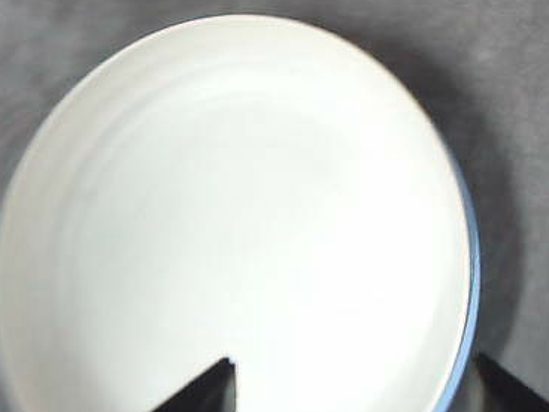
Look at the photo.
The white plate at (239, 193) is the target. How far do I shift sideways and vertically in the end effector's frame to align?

Aligning the claw with the white plate at (239, 193) in the tool frame takes 4.7 cm left and 2.2 cm down.

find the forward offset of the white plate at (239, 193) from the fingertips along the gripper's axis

The forward distance from the fingertips along the gripper's pointing direction to the white plate is 16.8 cm.

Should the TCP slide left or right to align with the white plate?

Compared with the jaws, the white plate is off to the left.

